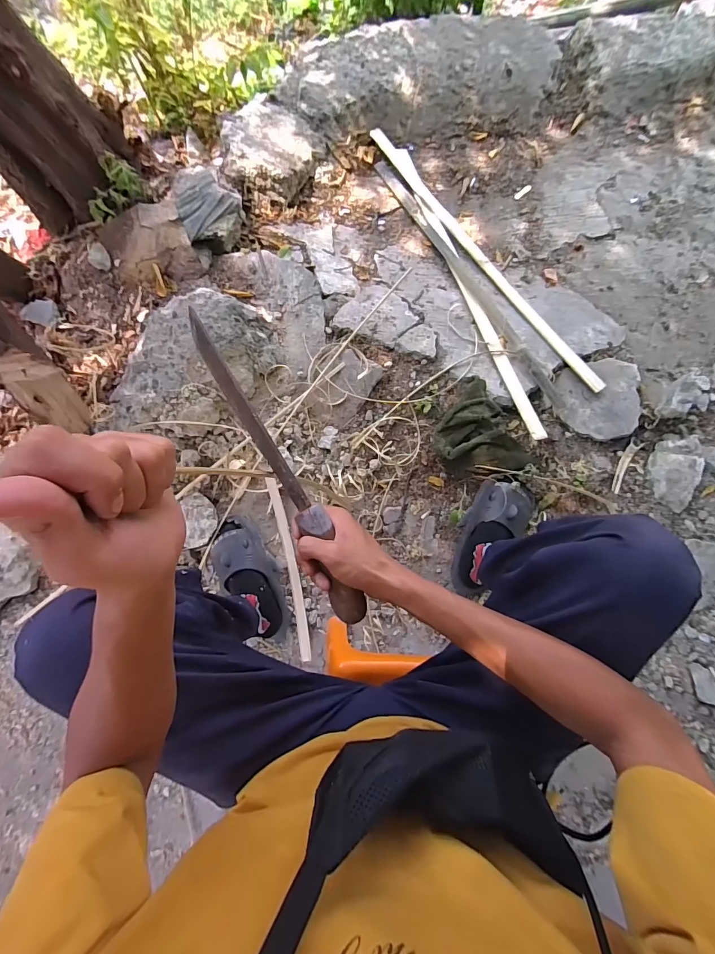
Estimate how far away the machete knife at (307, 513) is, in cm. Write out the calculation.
Edge pixels: (191, 308), (355, 623)
Physical size across the line of sight ≈ 40.1 cm
Size in pixels = √((355 − 191)² + (623 − 308)²) = 355 px
Focal length ≈ 390 px
Distance = focal length × physical size ÷ size in pixels = 390 × 40.1 ÷ 355 = 44.1 cm
